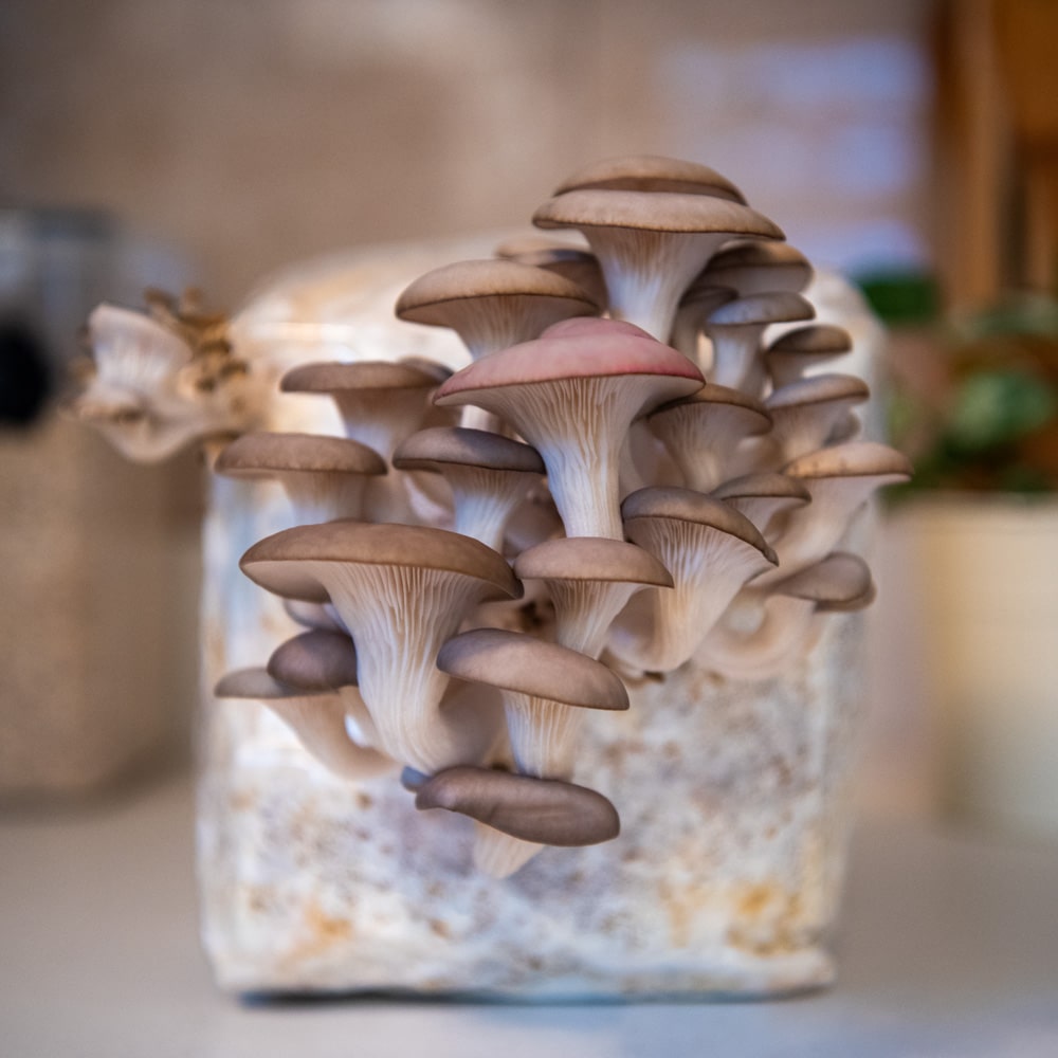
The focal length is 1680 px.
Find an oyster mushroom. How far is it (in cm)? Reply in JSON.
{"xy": [395, 621], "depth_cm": 33.9}
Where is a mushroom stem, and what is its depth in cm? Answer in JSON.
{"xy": [408, 662], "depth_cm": 34.6}
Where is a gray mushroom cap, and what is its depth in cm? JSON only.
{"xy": [368, 549], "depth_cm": 31.6}
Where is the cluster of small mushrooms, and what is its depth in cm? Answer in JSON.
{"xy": [564, 500], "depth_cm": 34.9}
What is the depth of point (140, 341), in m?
0.402
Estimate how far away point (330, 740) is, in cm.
38.2
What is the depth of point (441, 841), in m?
0.412
